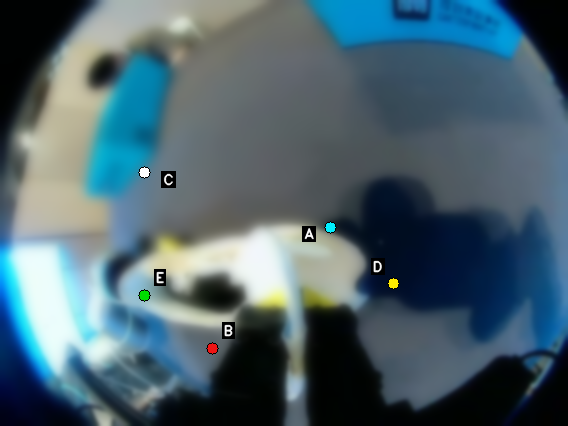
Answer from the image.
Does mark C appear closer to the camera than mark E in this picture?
No
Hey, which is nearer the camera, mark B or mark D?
Mark D
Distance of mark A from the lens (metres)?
0.179 meters
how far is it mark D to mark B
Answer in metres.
0.315 meters
